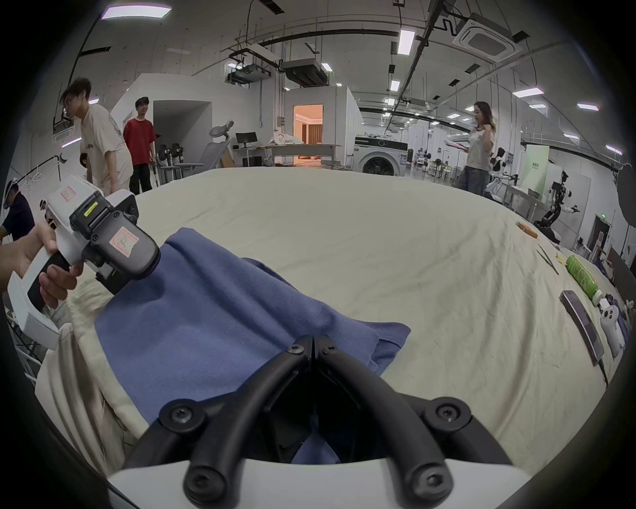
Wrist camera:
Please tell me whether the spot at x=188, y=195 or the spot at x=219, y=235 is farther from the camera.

the spot at x=188, y=195

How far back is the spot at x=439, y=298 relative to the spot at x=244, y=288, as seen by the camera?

5 centimetres

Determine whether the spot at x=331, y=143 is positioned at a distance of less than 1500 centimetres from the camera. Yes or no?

yes

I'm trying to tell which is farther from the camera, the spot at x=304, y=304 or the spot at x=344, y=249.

the spot at x=344, y=249

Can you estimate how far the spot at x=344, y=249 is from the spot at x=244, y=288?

16 centimetres

